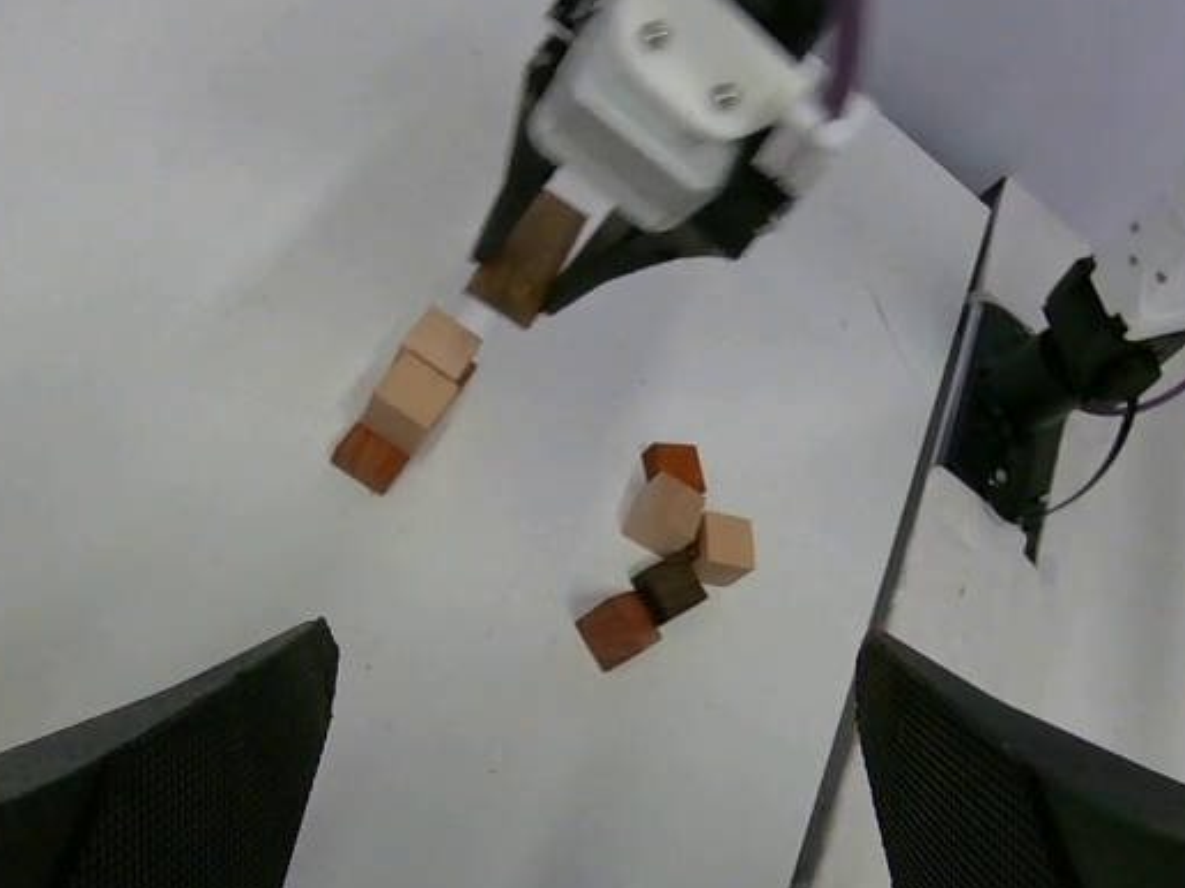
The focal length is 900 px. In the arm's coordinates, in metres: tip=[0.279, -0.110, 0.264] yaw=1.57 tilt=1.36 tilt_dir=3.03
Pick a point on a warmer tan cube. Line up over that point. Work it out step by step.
Warmer tan cube: pixel (725, 539)
Spot straight below the gripper: (319, 832)
Offset right in the picture ≈ 0.182 m
Offset up in the picture ≈ 0.161 m
Picture right, in the arm's axes = (cos(yaw), sin(yaw)) = (cos(1.57), sin(1.57)) = (0.001, 1.000)
Picture up, in the arm's axes = (-sin(yaw), cos(yaw)) = (-1.000, 0.001)
Move = offset right × picture right + offset up × picture up = 0.182 × (0.001, 1.000) + 0.161 × (-1.000, 0.001) = (-0.161, 0.182) m
Target = tip + move = (0.279, -0.110) + (-0.161, 0.182) = (0.118, 0.072) m
Distance to move = √((-0.161)² + 0.182²) = 0.243 m
Lined up before the move (within 0.02 m)? 0.243 ≥ 0.02, so no
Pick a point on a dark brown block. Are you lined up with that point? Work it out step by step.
Dark brown block: pixel (509, 281)
Spot straight below the gripper: (319, 832)
Offset right in the picture ≈ 0.020 m
Offset up in the picture ≈ 0.193 m
Picture right, in the arm's axes = (cos(yaw), sin(yaw)) = (cos(1.57), sin(1.57)) = (0.001, 1.000)
Picture up, in the arm's axes = (-sin(yaw), cos(yaw)) = (-1.000, 0.001)
Move = offset right × picture right + offset up × picture up = 0.020 × (0.001, 1.000) + 0.193 × (-1.000, 0.001) = (-0.193, 0.020) m
Target = tip + move = (0.279, -0.110) + (-0.193, 0.020) = (0.086, -0.090) m
Distance to move = √((-0.193)² + 0.020²) = 0.194 m
Lined up (within 0.02 m)? 0.194 ≥ 0.02, so no
